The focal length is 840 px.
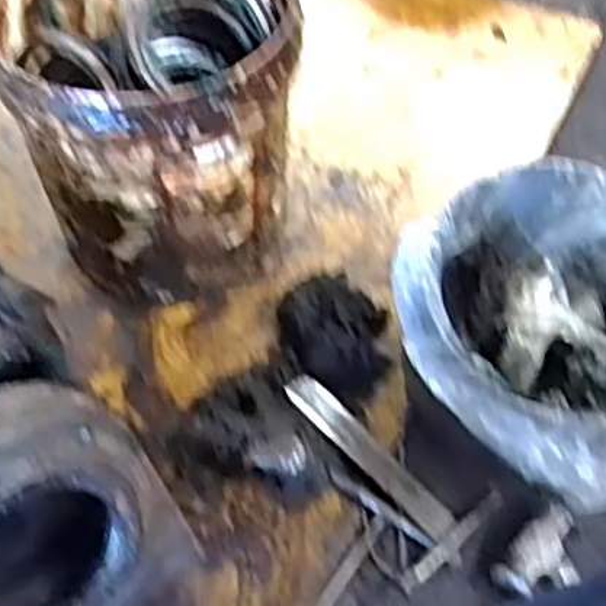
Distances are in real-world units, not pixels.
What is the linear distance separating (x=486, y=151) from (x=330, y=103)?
23.8 centimetres

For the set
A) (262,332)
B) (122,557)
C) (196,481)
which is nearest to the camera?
(122,557)

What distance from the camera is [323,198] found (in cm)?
112.4

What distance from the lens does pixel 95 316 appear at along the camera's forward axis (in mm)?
1028

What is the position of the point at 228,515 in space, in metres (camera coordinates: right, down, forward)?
(-0.077, 0.220, 0.886)

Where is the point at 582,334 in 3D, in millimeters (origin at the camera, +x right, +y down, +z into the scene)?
(297, 34, 884)

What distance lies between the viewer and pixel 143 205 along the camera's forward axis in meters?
0.854

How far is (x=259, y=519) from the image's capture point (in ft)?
2.900

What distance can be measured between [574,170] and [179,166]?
425mm

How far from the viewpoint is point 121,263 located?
95.1 cm

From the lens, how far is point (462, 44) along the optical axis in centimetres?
129.2

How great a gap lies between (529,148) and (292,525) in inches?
25.66

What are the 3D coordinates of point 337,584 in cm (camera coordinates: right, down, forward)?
(3.5, 27.9, 84.6)

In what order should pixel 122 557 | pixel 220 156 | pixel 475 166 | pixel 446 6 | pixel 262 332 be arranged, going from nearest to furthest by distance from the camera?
pixel 122 557
pixel 220 156
pixel 262 332
pixel 475 166
pixel 446 6

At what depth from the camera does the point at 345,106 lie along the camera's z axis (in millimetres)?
1221

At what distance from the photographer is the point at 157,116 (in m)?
0.745

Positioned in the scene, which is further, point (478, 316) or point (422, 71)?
point (422, 71)

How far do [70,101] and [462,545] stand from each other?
1.910 ft

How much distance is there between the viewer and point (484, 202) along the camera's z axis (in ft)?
3.002

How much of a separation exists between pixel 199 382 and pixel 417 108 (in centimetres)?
55.1

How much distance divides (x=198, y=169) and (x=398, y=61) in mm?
570

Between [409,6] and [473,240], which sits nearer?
[473,240]
